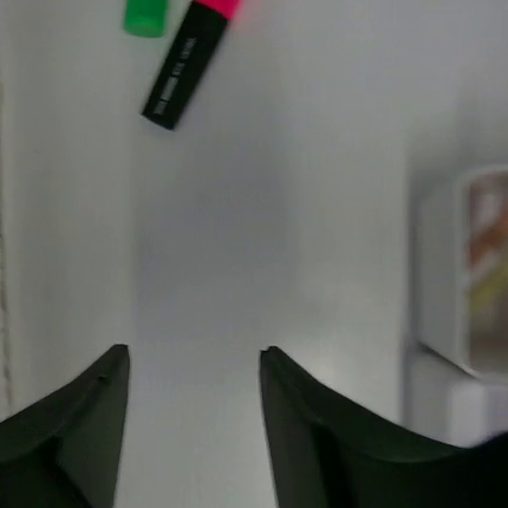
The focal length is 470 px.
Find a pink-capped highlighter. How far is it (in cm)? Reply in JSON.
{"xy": [200, 34], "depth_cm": 27.0}
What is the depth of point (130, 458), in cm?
31.0
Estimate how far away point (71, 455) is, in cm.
8.0
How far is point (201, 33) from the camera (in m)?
0.270
